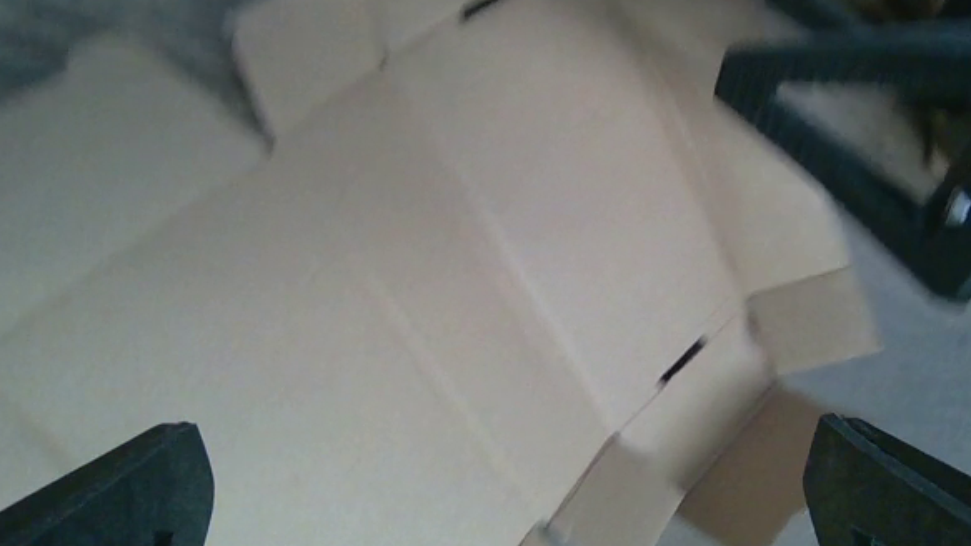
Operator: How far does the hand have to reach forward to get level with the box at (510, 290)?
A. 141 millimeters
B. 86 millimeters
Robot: A. 141 millimeters
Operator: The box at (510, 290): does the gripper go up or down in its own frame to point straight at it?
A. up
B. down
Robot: B. down
